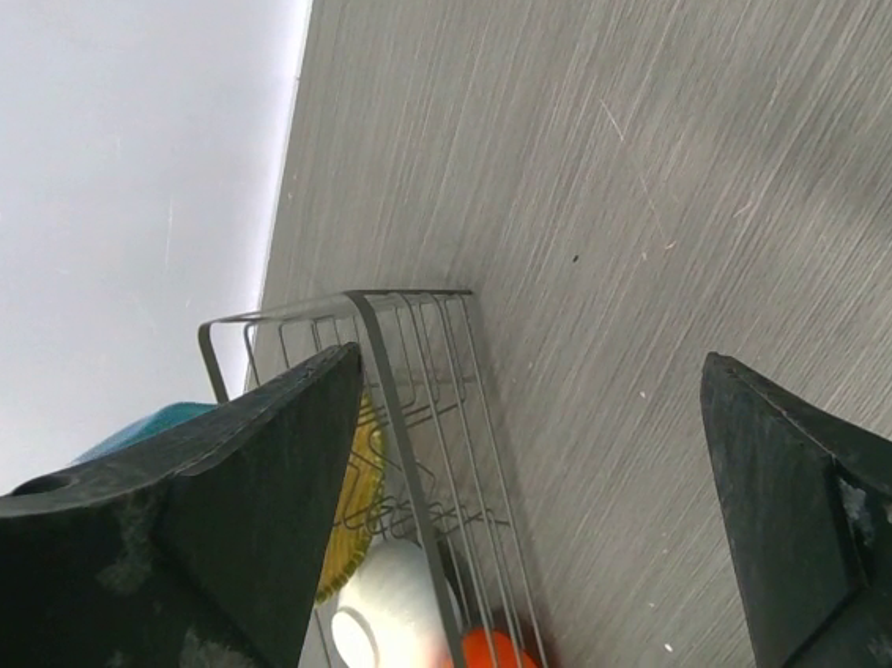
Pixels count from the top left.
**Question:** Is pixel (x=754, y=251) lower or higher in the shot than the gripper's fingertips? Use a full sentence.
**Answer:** In the shot, pixel (x=754, y=251) appears higher than the gripper's fingertips.

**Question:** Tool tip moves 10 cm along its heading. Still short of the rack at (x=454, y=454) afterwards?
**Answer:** Yes.

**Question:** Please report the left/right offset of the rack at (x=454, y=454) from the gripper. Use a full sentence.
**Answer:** Lining my fingers up with the rack at (x=454, y=454) takes a sideways move of 6.6 cm left.

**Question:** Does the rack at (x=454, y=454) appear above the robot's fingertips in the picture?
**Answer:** No.

